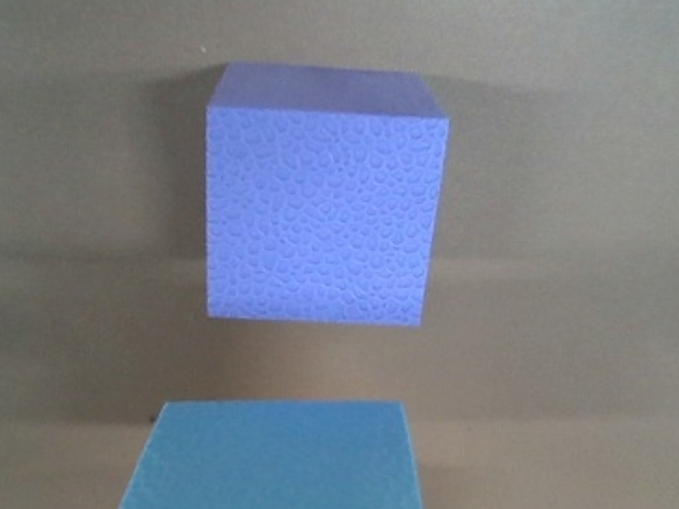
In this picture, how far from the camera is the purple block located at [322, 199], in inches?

7.3 inches

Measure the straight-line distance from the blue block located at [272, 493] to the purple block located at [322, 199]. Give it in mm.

76 millimetres

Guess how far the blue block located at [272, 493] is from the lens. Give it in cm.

14.2 centimetres

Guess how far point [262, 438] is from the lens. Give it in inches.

6.4 inches

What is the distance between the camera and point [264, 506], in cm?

13.7 centimetres

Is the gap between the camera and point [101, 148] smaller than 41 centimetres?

yes

